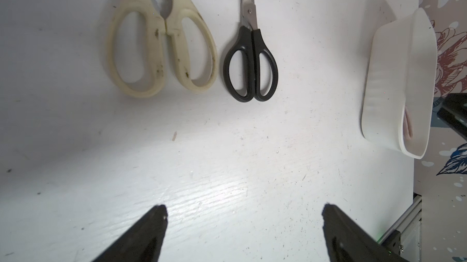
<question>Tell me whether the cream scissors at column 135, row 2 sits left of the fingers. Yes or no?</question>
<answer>Yes.</answer>
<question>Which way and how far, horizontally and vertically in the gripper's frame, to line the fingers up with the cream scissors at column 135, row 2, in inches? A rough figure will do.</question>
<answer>Move 3 inches left and 4 inches up.</answer>
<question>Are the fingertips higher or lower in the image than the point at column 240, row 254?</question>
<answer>The fingertips are higher in the image.</answer>
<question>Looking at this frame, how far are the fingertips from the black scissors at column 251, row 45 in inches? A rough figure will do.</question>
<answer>roughly 6 inches</answer>
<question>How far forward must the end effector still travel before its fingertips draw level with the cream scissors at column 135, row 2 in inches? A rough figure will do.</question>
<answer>Around 3 inches to go.</answer>
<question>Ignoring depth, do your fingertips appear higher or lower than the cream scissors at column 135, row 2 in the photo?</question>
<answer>The fingertips are lower in the photo.</answer>
